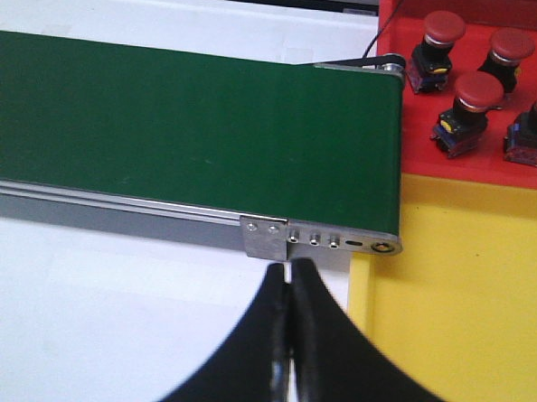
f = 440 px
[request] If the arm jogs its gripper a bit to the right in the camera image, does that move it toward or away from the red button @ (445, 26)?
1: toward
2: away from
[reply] 1
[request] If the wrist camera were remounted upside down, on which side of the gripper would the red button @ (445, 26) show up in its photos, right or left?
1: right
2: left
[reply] 2
